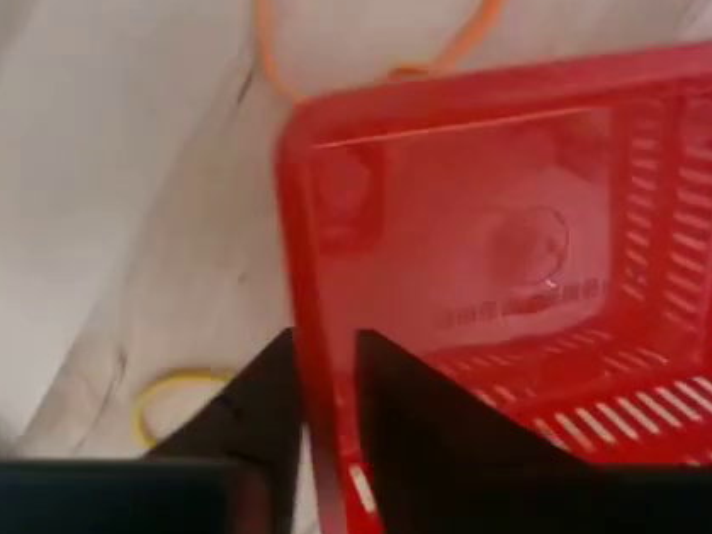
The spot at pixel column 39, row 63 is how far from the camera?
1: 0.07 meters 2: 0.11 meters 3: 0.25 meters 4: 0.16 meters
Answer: 2
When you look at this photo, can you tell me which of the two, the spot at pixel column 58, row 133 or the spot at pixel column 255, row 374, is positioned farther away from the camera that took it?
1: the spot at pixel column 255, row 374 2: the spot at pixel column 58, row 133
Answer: 2
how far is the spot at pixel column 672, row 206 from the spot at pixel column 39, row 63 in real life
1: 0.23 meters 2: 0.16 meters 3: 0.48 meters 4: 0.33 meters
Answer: 2
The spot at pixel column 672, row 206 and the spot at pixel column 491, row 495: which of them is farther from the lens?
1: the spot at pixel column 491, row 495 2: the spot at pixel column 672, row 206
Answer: 2
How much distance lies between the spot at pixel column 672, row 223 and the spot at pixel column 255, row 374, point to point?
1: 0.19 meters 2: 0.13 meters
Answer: 2
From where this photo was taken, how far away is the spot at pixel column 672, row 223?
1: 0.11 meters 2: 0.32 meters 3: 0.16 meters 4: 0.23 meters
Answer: 3
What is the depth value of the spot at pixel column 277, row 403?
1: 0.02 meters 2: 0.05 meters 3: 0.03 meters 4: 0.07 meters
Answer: 4
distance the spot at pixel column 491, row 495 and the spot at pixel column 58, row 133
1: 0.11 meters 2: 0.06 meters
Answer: 1
